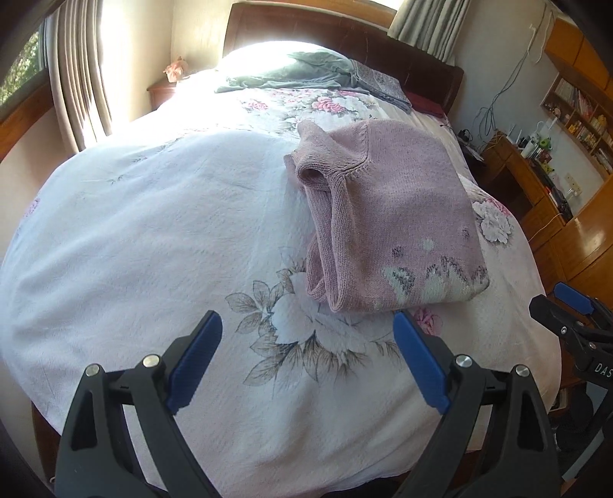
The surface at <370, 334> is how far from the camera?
around 0.232 meters
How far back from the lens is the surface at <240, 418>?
around 0.173 meters
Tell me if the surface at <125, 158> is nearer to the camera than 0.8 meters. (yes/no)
yes
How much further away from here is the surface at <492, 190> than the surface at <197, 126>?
around 1.152 meters
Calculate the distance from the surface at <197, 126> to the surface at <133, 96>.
around 1.095 meters
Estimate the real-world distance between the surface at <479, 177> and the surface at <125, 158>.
around 2.646 meters
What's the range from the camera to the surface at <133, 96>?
around 0.980 meters
